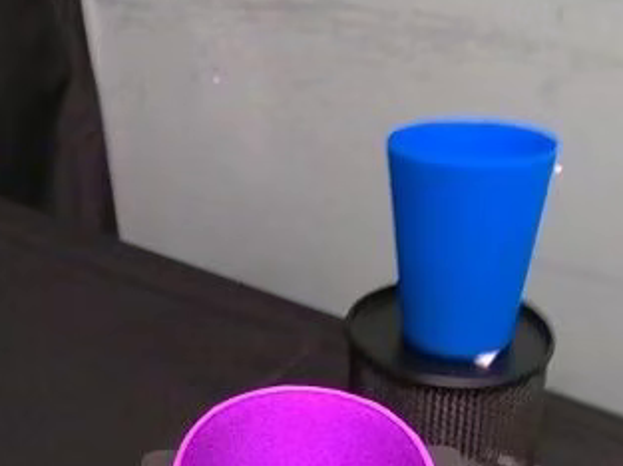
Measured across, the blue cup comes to 2.0 in.
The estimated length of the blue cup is 3.8 in.
